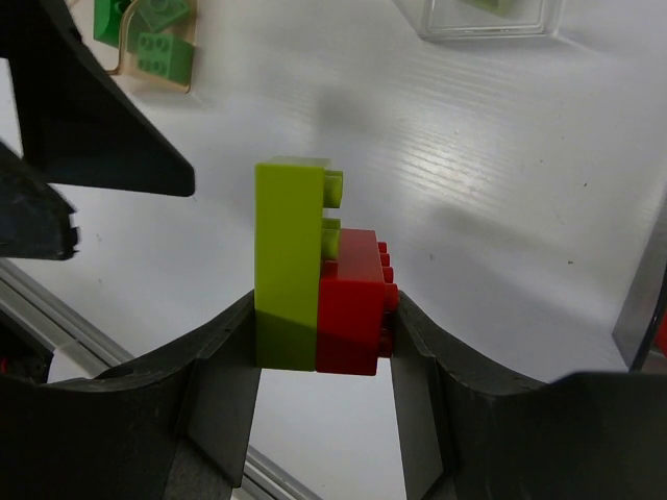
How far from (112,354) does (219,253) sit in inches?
6.51

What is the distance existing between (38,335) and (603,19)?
53.2 cm

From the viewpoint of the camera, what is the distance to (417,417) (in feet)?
0.284

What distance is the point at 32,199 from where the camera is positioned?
9.5cm

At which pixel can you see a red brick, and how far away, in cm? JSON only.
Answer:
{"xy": [355, 303], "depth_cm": 12.1}

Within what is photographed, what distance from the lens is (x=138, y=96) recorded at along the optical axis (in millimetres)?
340

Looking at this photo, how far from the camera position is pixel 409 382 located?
0.320 ft

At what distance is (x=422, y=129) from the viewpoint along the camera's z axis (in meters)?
0.244

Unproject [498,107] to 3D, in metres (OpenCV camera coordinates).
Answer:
(0.087, -0.077, 0.226)

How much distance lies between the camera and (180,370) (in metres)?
0.076

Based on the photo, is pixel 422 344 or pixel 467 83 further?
pixel 467 83

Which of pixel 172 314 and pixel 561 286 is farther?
pixel 172 314

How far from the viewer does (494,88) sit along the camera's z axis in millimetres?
226

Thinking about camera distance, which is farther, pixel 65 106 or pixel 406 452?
pixel 65 106

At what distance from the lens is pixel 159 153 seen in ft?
0.560

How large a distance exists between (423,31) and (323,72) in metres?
0.068

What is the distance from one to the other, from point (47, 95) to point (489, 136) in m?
0.214

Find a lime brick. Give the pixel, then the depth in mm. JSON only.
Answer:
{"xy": [286, 260], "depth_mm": 117}

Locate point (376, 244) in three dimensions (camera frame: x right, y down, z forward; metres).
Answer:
(0.013, -0.001, 0.160)
